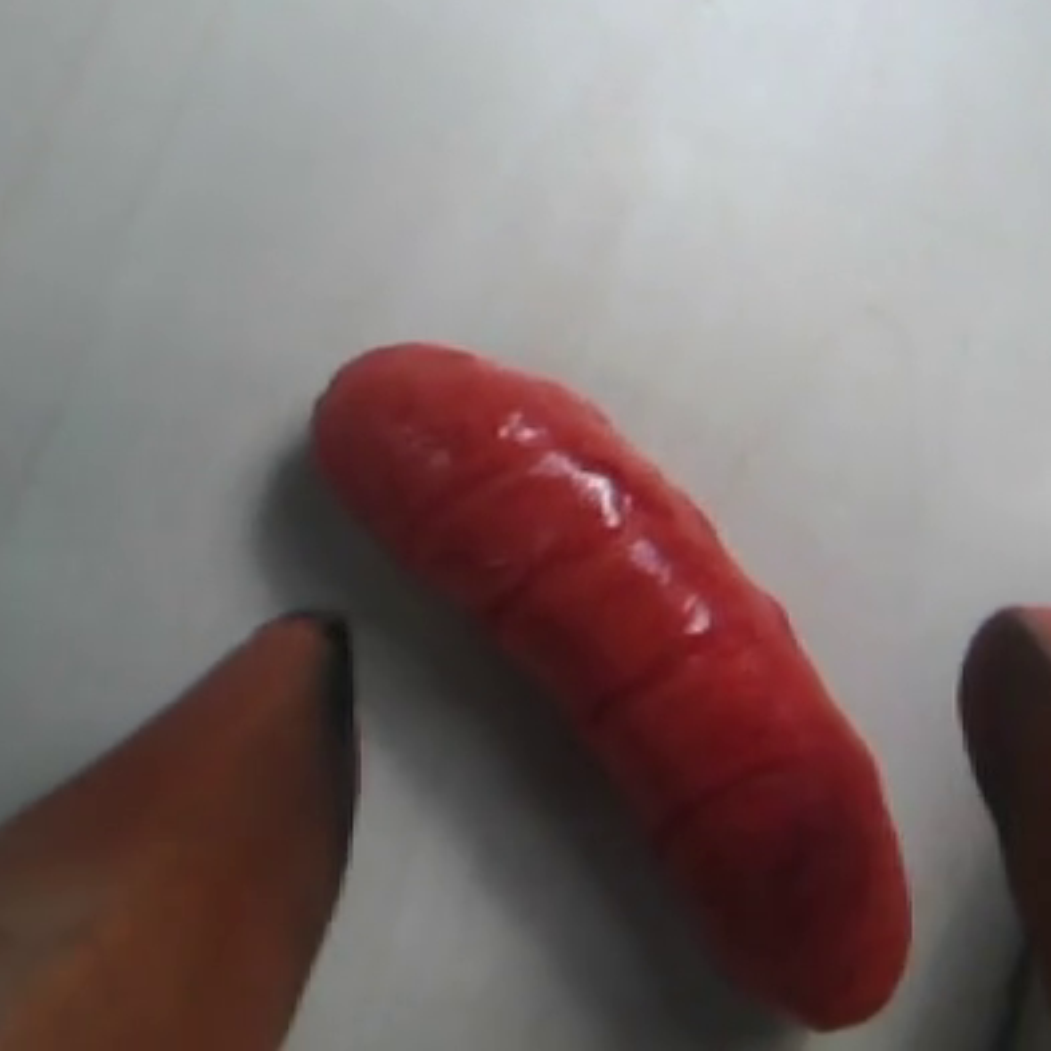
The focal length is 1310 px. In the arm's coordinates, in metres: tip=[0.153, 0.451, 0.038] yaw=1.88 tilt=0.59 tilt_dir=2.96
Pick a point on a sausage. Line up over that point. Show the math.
Sausage: at (490, 477)
Spot straight below the gripper: (622, 682)
Offset right in the picture: about -0.014 m
Offset up in the picture: about 0.021 m
Picture right, in the arm's axes = (cos(yaw), sin(yaw)) = (cos(1.88), sin(1.88)) = (-0.304, 0.953)
Picture up, in the arm's axes = (-sin(yaw), cos(yaw)) = (-0.953, -0.304)
Move = offset right * picture right + offset up * picture up = -0.014 * (-0.304, 0.953) + 0.021 * (-0.953, -0.304) = (-0.016, -0.020) m
Target = tip + move = (0.153, 0.451) + (-0.016, -0.020) = (0.137, 0.431) m
Length of the move = sqrt((-0.016)^2 + (-0.020)^2) = 0.026 m
Lined up already (within 0.02 m)? 0.026 >= 0.02, so no
